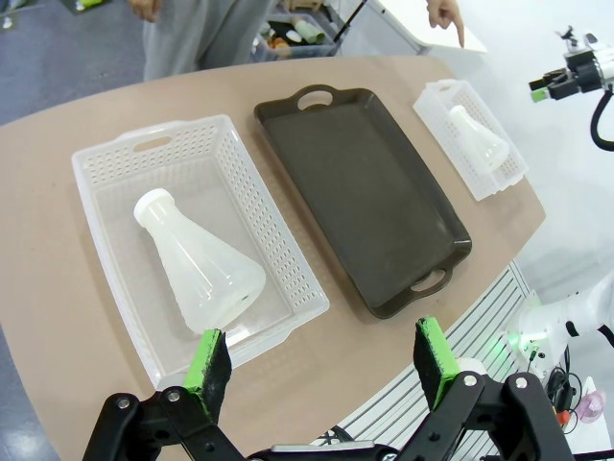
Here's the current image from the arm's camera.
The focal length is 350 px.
the spot at pixel column 590, row 217 vs the spot at pixel column 443, row 419, which is further away
Answer: spot at pixel column 590, row 217
Can you tell how much farther the camera is from the spot at pixel column 578, row 279 than from the spot at pixel column 488, row 205? Give it in centimetres.
Answer: 56.9
What's the camera depth reading for the spot at pixel column 217, row 36? Give it in centimetres.
Answer: 91.5
How far away from the viewer does the spot at pixel column 133, row 76 sit? Give it in centimetres.
Answer: 150.6
